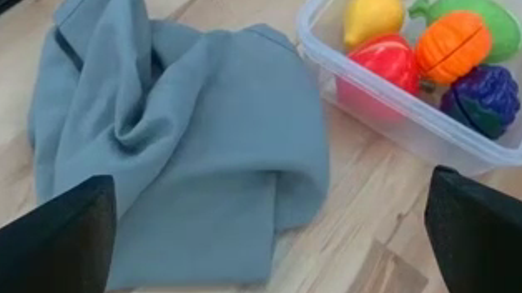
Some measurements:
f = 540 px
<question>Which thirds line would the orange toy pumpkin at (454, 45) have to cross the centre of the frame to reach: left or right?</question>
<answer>left</answer>
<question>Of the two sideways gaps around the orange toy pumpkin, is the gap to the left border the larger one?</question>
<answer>yes</answer>
